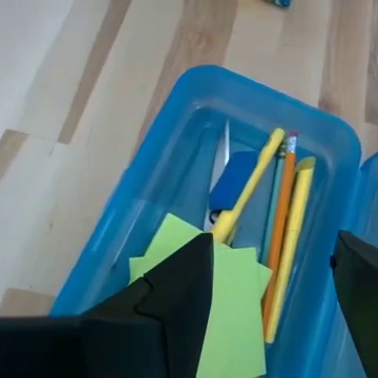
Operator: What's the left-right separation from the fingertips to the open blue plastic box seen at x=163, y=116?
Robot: left: 62 millimeters
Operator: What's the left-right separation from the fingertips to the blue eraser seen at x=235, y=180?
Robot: left: 14 millimeters
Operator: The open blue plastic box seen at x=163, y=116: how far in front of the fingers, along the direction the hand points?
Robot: roughly 135 millimeters
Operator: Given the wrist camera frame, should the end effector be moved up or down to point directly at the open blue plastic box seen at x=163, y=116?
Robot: up
